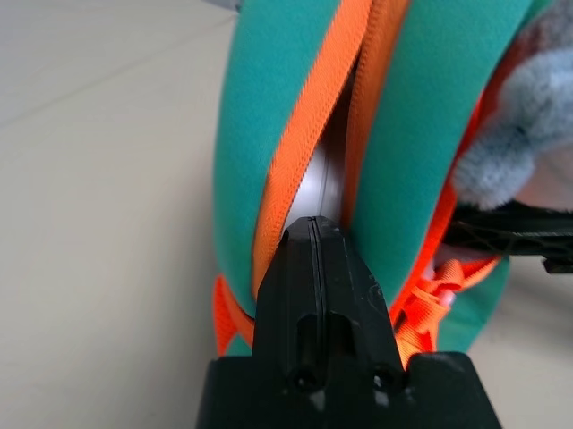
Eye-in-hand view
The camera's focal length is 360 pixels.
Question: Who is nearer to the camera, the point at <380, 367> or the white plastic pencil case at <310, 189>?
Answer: the point at <380, 367>

